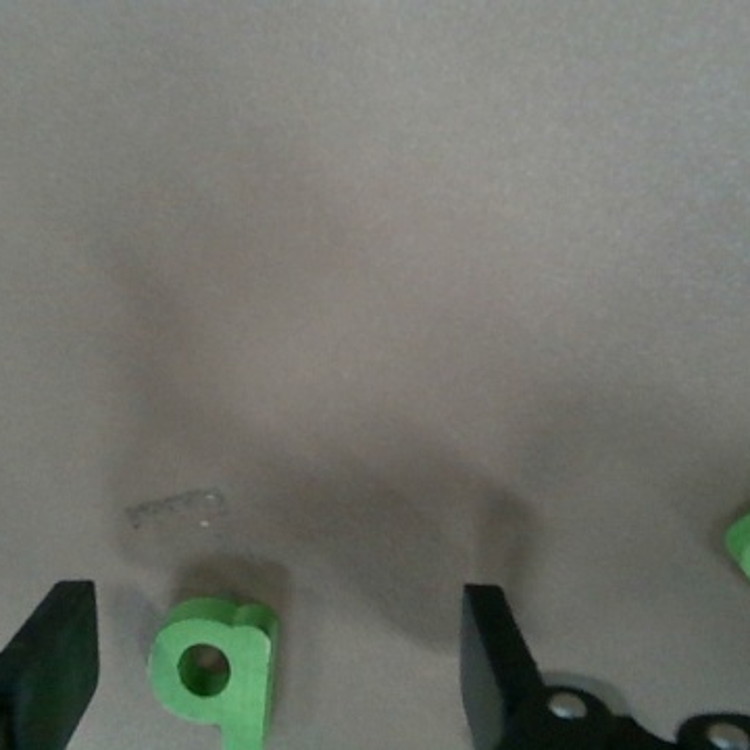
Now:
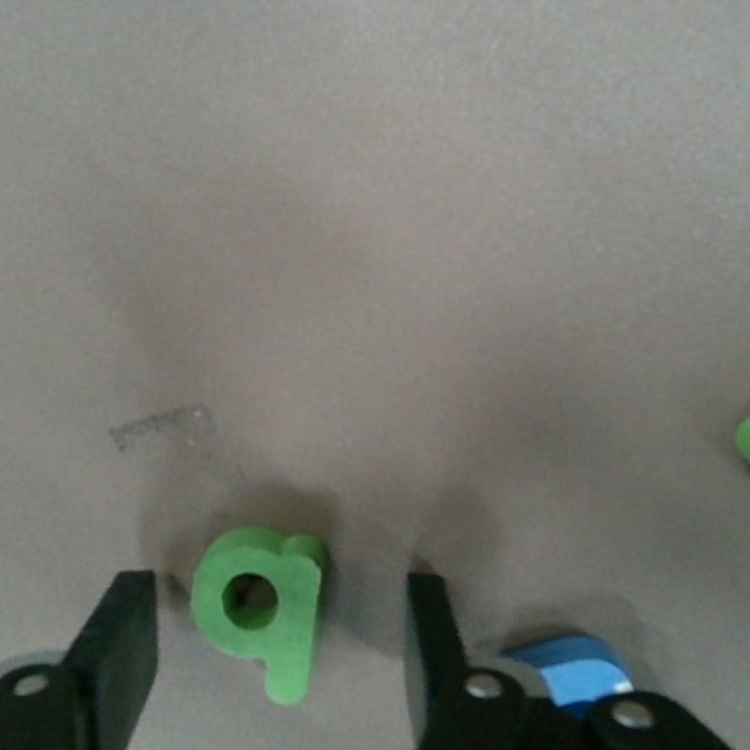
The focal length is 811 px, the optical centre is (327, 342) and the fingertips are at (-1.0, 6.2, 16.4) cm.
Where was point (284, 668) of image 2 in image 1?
[239, 732]
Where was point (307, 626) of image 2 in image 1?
[259, 692]
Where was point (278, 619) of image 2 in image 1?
[231, 686]
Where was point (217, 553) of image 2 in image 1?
[173, 623]
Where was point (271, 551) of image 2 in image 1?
[223, 621]
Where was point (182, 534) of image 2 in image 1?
[149, 608]
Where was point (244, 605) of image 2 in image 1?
[199, 673]
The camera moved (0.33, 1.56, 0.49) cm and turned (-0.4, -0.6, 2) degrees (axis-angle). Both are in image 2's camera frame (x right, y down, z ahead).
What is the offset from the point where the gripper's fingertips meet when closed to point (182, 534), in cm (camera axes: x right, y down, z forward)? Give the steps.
Match in image 1: (149, 608)
Lens distortion: small
Without the rotation = (149, 608) rotated by (0.4, 0.6, -2) degrees = (168, 607)
Parallax in y = 607 - 534 = 73 px
Pixels from centre = 607 - 342 = 265 px
Depth = (focal length × move down - pixels from centre × move ahead) / parallax = (811 × 1.56 - 265 × 0.49) / 73 = (1265.16 - 129.85) / 73 = 1135.31 / 73 = 15.6 cm
Right of the camera = (x - centre x) × depth / focal length = (182 - 327) × 15.6 / 811 = -2.8 cm
Down from the camera = (y - centre y) × depth / focal length = (534 - 342) × 15.6 / 811 = 3.7 cm
Offset = (right, down, depth) - fingertips = (-2.8, 3.7, 15.6) - (-1.0, 6.2, 16.4) = (-1.8, -2.5, -0.8) cm
Is that point where the fingertips would close? no
